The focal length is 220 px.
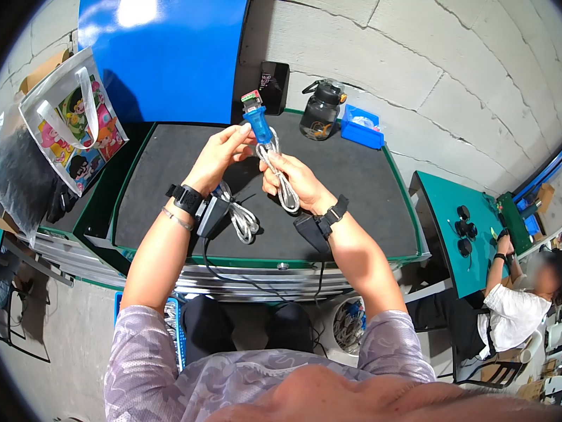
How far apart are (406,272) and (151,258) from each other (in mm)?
1754

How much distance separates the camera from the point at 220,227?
36.3 cm

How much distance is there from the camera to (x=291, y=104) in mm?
605

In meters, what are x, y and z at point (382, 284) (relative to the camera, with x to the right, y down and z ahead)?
(0.174, 0.128, 0.329)

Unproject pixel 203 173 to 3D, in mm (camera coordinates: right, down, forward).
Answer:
(-121, -58, 315)

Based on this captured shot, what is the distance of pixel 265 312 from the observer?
3.164 ft

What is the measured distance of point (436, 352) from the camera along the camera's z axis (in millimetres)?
1065

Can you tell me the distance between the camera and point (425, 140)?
70.5cm

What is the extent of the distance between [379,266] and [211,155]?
0.334 metres

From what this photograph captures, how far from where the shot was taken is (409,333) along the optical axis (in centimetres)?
25.9

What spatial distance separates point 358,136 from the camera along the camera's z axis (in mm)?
574

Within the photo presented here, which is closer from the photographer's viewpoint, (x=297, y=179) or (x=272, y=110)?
(x=297, y=179)

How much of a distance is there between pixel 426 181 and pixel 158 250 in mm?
1023

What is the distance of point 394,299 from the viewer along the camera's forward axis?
0.319 metres

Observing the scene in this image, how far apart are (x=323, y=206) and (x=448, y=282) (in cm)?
73.6

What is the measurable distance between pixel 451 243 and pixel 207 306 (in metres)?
0.934

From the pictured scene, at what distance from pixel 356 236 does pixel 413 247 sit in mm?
211

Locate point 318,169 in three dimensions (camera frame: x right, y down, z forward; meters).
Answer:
(0.095, -0.106, 0.541)

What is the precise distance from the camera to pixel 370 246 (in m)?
0.350

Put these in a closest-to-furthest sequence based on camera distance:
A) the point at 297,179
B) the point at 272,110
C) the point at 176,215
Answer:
1. the point at 176,215
2. the point at 297,179
3. the point at 272,110

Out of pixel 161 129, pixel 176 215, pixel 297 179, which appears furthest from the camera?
pixel 161 129

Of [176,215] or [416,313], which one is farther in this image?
[416,313]
